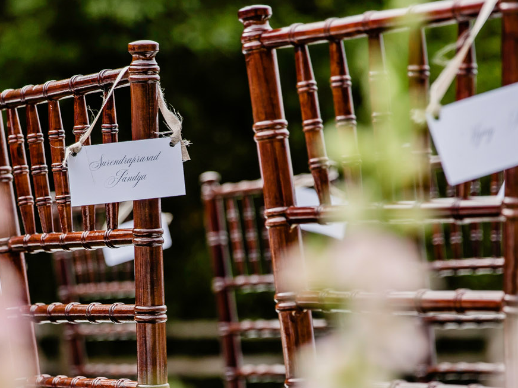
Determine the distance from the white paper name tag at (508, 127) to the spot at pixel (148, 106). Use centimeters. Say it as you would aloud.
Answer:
Fifty-two centimetres
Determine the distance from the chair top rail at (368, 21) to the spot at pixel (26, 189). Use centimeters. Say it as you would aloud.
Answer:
Fifty-five centimetres
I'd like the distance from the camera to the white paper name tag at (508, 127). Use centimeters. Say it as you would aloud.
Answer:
One hundred fifty-seven centimetres
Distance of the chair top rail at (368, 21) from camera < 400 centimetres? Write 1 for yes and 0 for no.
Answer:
1
